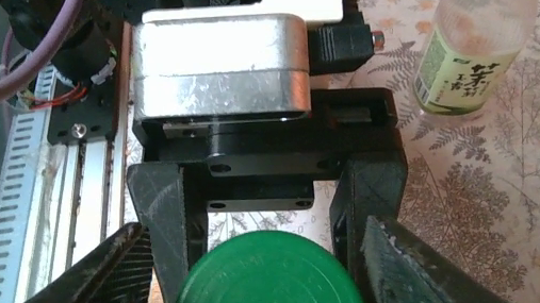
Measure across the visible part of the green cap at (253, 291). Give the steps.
Physical size ≈ 3.3 cm
Opposite edges: (181, 291), (357, 291)
Size in the image = 357 − 181 = 176 px
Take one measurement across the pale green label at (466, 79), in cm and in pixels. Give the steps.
Physical size ≈ 6.2 cm
Opposite edges: (420, 65), (494, 88)
Size in the image = √((494 − 420)² + (88 − 65)²) = 77 px
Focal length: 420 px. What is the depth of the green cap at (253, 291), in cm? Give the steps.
Distance from the camera = focal length × physical size / size in the image = 420 × 3.3 / 176 = 7.9 cm
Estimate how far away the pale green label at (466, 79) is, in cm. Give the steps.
Distance from the camera = focal length × physical size / size in the image = 420 × 6.2 / 77 = 33.8 cm
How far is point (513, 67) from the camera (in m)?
0.436
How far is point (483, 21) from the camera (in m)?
0.289
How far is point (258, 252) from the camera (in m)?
0.081
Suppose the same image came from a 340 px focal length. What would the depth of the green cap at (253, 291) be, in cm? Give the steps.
Distance from the camera = focal length × physical size / size in the image = 340 × 3.3 / 176 = 6.4 cm
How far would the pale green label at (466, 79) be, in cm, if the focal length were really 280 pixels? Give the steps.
Distance from the camera = focal length × physical size / size in the image = 280 × 6.2 / 77 = 22.5 cm
